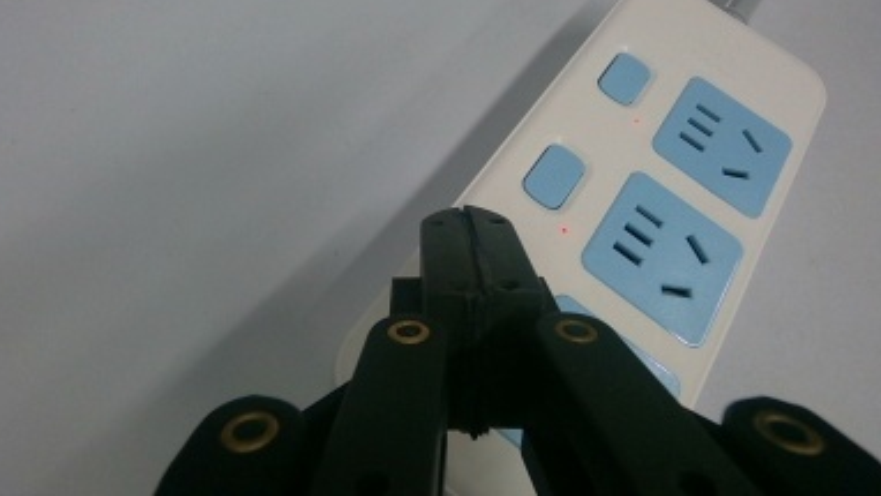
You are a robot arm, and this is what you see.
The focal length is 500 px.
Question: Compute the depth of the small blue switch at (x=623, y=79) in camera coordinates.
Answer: Approx. 14.3 centimetres

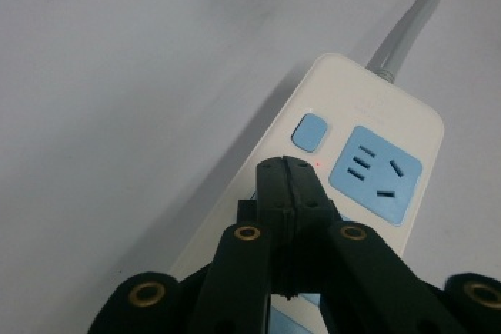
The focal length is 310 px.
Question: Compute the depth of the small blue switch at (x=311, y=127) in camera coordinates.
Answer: Approx. 13.3 centimetres

